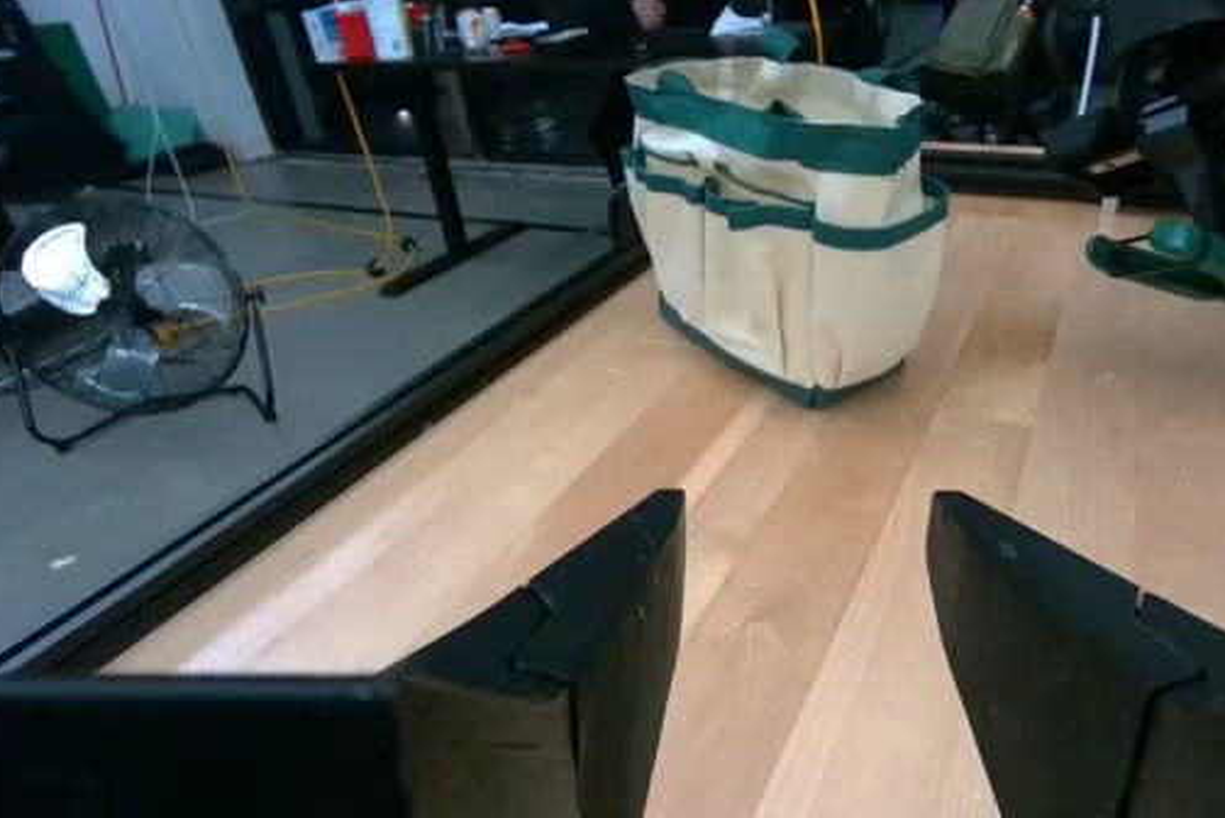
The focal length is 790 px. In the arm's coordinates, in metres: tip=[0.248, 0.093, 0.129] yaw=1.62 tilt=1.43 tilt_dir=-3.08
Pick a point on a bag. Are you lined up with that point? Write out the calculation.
Bag: pixel (786, 206)
Where the gripper would land, going straight down: below the picture
Error right in the picture ≈ 0.012 m
Error up in the picture ≈ 0.265 m
Picture right, in the arm's axes = (cos(yaw), sin(yaw)) = (cos(1.62), sin(1.62)) = (-0.049, 0.999)
Picture up, in the arm's axes = (-sin(yaw), cos(yaw)) = (-0.999, -0.049)
Move = error right × picture right + error up × picture up = 0.012 × (-0.049, 0.999) + 0.265 × (-0.999, -0.049) = (-0.265, -0.001) m
New position = tip + move = (0.248, 0.093) + (-0.265, -0.001) = (-0.017, 0.092) m
Distance to move = √((-0.265)² + (-0.001)²) = 0.265 m
Lined up (within 0.02 m)? 0.265 ≥ 0.02, so no
